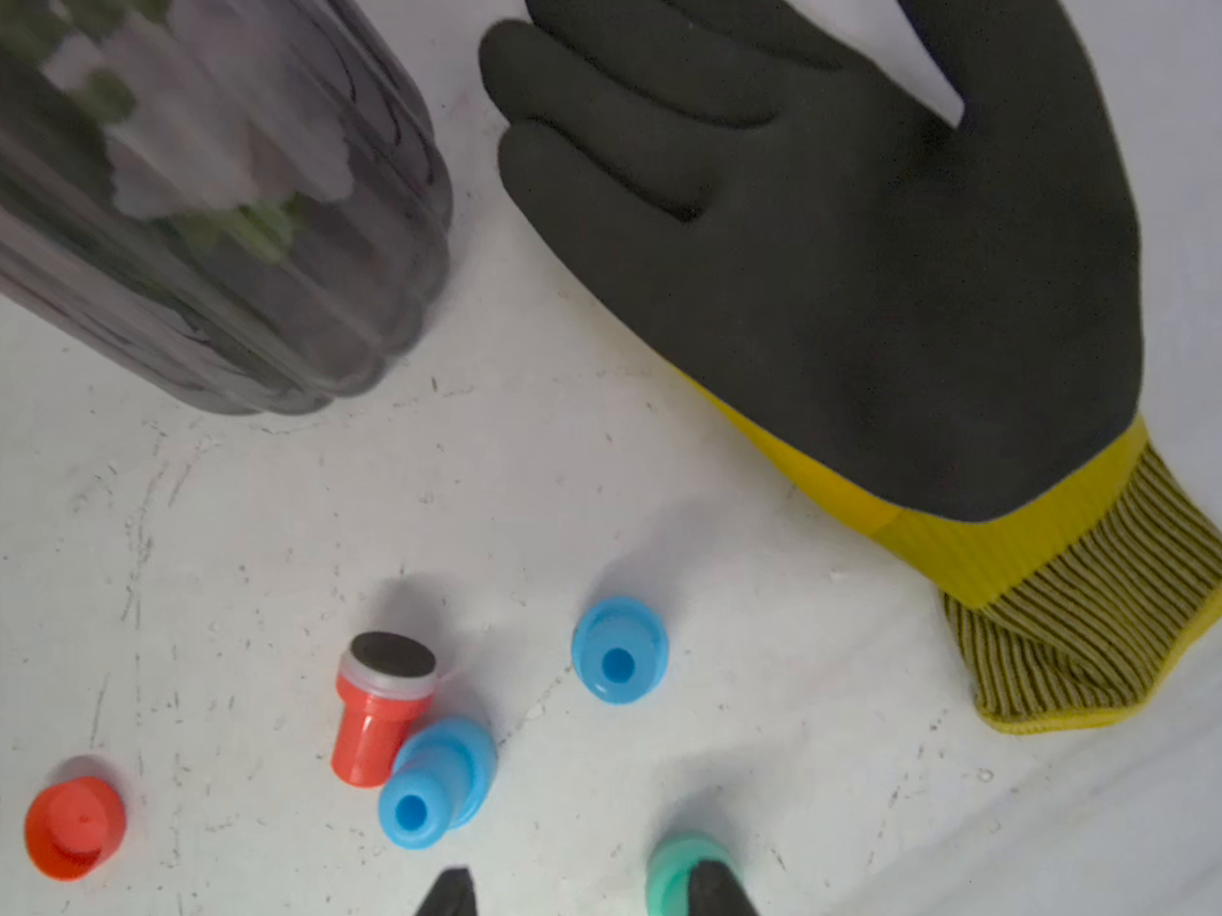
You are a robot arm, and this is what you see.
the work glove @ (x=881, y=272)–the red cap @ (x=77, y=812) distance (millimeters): 272
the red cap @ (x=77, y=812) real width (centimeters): 3
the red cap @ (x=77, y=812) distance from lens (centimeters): 20
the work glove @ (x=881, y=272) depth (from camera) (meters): 0.17
